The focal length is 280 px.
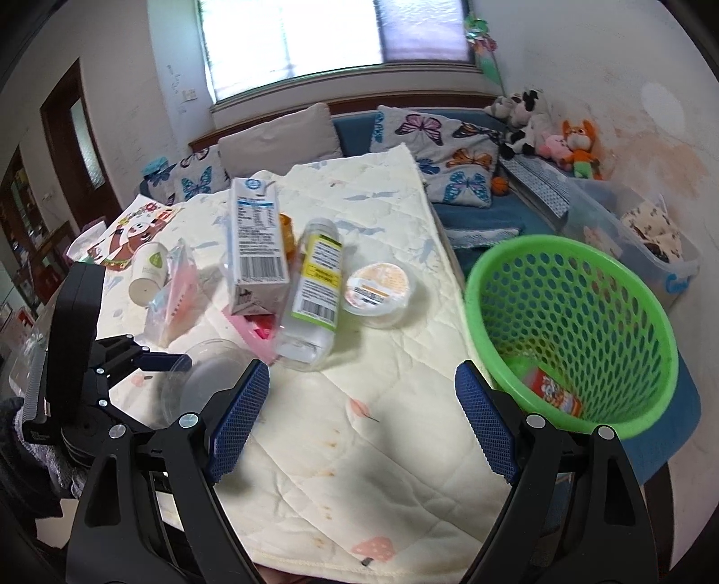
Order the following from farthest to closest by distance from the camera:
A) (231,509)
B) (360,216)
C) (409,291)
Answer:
(360,216) → (409,291) → (231,509)

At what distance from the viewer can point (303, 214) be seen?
1.427ft

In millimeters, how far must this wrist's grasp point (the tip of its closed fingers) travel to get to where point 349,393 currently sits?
84

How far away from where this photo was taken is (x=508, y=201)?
3.379ft

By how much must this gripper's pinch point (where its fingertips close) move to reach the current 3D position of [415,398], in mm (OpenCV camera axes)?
(38, 43, 61)

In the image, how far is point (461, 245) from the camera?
2.727 feet

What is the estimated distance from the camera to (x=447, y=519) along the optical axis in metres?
0.120

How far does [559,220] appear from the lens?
771 mm

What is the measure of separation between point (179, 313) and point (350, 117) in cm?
122.6

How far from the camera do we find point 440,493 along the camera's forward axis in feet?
0.442

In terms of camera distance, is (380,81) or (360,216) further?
(380,81)

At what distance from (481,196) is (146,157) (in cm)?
200.1

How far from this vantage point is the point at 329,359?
0.226 metres

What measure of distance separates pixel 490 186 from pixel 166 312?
1206mm

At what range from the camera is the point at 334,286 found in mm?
226

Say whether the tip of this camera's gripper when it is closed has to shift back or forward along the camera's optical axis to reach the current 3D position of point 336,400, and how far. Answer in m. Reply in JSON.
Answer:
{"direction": "forward", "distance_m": 0.068}

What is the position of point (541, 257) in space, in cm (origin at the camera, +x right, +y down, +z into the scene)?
(23.8, -4.3, 31.0)

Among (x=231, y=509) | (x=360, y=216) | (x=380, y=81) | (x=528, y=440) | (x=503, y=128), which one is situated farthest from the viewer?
(x=380, y=81)

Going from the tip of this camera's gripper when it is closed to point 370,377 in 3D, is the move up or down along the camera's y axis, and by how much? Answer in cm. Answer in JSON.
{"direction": "down", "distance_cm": 3.1}

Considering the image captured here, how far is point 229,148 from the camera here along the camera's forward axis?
1130 mm

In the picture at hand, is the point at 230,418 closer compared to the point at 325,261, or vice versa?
the point at 230,418

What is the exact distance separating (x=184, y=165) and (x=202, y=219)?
1.014 metres

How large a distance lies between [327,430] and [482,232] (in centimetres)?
85.8

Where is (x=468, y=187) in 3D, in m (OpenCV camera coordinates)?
(0.434, -0.416, 1.014)

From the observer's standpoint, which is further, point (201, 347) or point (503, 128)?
point (503, 128)

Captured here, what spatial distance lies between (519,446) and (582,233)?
82.1 centimetres

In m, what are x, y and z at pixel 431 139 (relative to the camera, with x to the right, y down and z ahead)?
(0.303, -0.656, 1.060)
